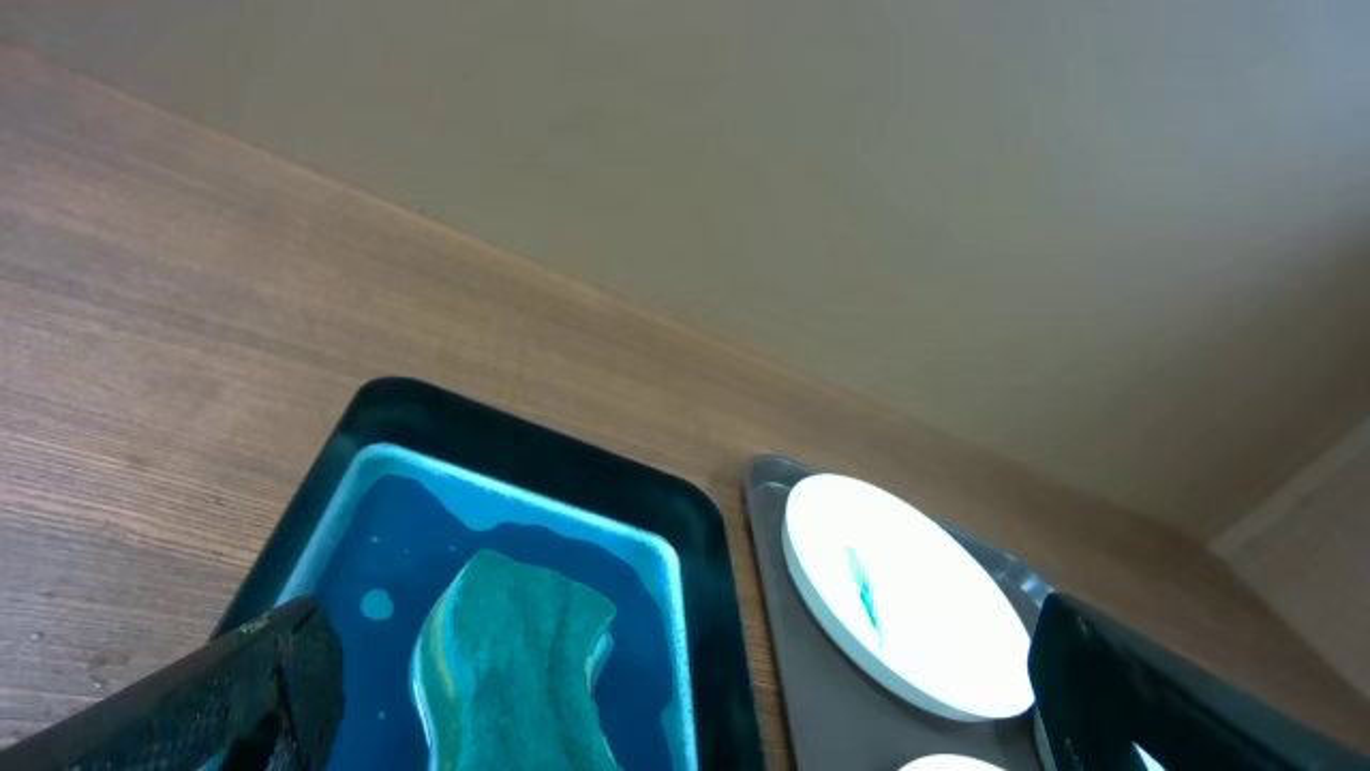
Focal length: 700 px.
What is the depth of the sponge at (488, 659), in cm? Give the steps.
Actual size ≈ 7.0 cm
Endpoints: (414, 659), (602, 659)
Size in the image = 602 - 414 = 188 px
Depth = focal length · actual size / size in the image = 700 · 7.0 / 188 = 26.1 cm
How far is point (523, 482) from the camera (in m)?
0.351
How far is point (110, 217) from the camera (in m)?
0.376
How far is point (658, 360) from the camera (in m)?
0.564
